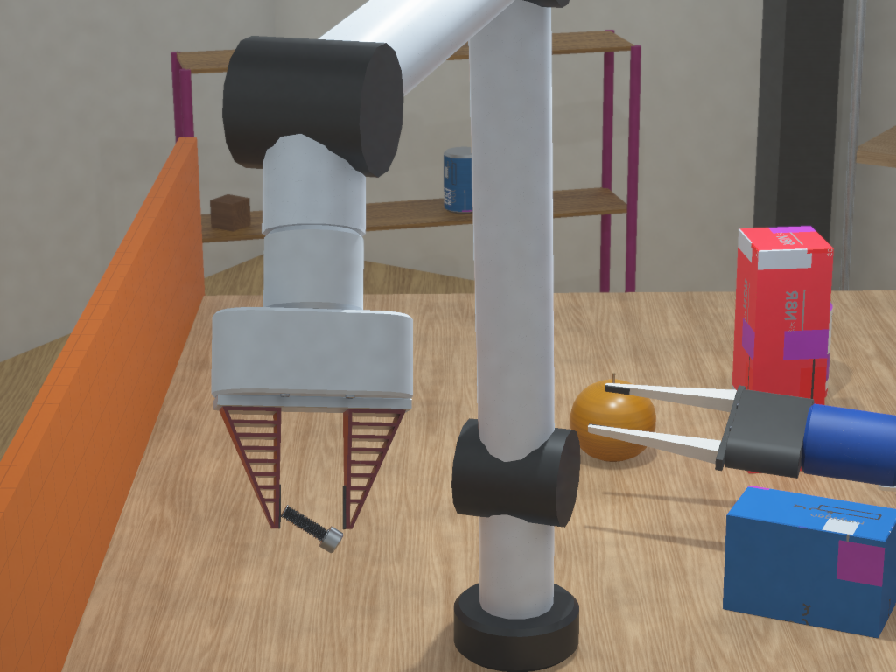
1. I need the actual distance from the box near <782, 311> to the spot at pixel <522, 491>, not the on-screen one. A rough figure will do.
0.4 meters.
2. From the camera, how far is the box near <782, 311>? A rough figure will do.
1.7 meters.
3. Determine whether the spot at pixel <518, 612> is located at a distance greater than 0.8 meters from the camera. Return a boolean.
True
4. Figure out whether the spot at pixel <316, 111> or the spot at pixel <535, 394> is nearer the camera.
The spot at pixel <316, 111>.
